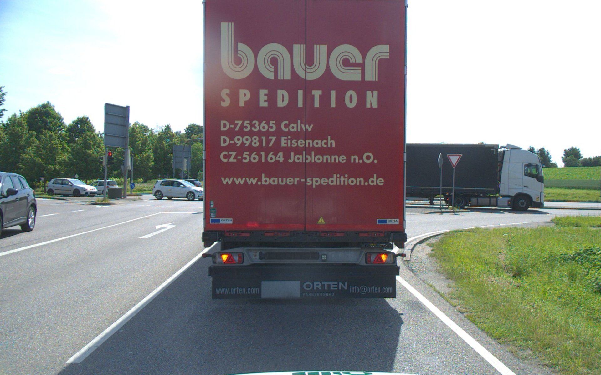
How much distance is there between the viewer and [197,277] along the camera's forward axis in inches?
325

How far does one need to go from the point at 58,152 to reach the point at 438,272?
75637mm

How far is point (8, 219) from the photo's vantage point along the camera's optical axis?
1284cm

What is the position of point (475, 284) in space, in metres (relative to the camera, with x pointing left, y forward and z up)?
(-2.69, 8.00, -1.51)

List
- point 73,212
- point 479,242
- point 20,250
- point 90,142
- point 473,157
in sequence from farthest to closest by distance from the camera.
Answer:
point 90,142
point 473,157
point 73,212
point 479,242
point 20,250

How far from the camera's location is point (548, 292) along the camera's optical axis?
795 centimetres

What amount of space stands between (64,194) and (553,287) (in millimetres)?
39363

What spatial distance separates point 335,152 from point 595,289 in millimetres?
5527

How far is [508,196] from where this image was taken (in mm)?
31742

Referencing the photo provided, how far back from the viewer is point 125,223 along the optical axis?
17.9m

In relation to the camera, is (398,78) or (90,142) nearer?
(398,78)

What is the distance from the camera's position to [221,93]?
245 inches

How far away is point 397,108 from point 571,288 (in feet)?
14.2

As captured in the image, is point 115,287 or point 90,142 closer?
point 115,287

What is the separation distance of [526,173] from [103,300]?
31078 mm

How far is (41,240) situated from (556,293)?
11.6m

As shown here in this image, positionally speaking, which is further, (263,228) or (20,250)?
(20,250)

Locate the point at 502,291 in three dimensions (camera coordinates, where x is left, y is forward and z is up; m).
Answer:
(-2.89, 7.39, -1.49)

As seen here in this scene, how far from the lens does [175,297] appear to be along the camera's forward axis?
6.25 meters

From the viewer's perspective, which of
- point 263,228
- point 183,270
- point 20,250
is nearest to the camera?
point 263,228

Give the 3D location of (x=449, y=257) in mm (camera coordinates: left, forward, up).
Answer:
(-3145, 11010, -1520)

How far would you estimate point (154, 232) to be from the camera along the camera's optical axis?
1475cm

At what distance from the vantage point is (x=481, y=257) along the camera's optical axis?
12.3 metres
